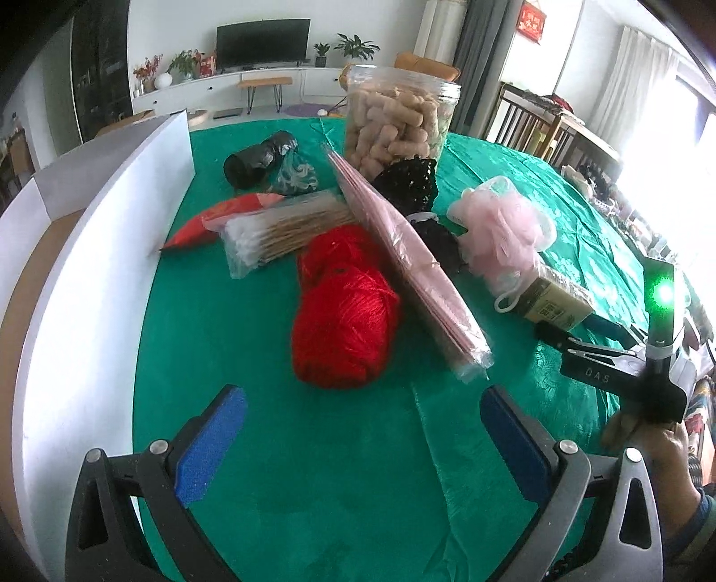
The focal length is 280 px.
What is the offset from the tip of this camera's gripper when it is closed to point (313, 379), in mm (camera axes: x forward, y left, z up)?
(17, 26, -5)

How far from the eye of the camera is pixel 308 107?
76.92 inches

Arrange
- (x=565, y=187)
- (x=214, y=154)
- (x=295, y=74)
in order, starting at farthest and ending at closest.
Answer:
(x=295, y=74), (x=565, y=187), (x=214, y=154)

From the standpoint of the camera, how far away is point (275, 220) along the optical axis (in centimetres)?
21.9

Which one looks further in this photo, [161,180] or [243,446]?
[161,180]

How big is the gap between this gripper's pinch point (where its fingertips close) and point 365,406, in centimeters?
5.3

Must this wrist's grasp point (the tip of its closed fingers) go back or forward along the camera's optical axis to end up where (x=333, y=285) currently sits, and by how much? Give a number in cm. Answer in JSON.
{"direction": "forward", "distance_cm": 2.5}

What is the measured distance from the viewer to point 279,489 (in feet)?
0.443

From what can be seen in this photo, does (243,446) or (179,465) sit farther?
(243,446)

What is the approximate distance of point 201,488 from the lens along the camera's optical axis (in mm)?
61

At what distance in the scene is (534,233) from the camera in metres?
0.199

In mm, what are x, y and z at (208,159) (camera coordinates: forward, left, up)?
(335, 238, 230)

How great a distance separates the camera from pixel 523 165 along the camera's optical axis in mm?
529

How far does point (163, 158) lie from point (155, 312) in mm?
160

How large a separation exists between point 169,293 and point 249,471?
0.164m

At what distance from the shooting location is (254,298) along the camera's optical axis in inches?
8.28

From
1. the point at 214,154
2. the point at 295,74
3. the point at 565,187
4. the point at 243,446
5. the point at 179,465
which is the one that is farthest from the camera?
the point at 295,74

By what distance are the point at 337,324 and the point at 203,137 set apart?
1.639 feet

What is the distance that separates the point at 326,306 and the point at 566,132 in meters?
3.049

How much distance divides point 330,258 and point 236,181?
0.207 meters

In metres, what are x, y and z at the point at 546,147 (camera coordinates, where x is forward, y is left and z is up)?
(1.414, -1.349, 1.166)

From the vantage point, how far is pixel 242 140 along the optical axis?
378 mm

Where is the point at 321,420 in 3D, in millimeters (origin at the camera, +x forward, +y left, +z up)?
(165, 26, -72)

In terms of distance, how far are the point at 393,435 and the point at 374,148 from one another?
0.256 meters

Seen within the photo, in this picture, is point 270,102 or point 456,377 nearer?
point 456,377

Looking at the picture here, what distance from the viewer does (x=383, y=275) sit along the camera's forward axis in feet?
0.587

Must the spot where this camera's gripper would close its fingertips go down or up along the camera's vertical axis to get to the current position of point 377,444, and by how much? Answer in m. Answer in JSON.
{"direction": "down", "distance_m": 0.052}
